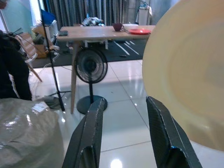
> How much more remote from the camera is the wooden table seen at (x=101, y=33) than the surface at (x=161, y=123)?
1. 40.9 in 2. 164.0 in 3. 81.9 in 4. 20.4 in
1
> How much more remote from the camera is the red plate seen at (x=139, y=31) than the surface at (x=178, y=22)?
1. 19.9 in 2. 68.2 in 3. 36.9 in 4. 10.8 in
3
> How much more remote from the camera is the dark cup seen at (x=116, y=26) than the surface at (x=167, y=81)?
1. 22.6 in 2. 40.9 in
2
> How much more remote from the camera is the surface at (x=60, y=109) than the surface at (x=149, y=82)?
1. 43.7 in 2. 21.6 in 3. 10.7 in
1
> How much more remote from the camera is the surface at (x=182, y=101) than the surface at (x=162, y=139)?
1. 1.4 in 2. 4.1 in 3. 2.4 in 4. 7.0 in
2
